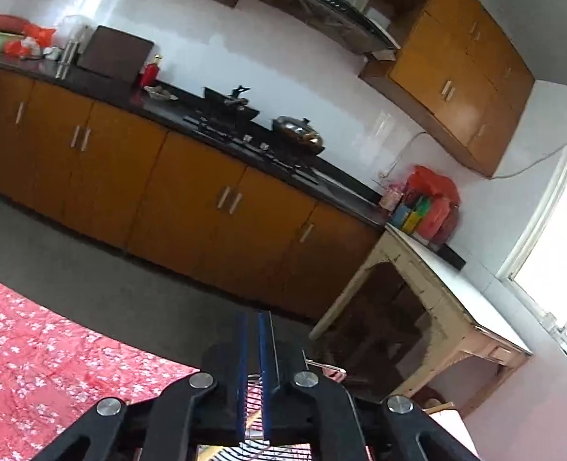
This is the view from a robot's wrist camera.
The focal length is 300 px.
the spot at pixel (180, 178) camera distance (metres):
1.25
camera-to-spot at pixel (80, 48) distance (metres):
1.25
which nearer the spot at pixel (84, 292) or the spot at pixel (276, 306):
spot at pixel (84, 292)
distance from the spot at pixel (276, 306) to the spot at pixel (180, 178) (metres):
0.92
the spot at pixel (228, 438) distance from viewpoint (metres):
0.06
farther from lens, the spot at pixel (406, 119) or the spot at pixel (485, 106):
spot at pixel (406, 119)
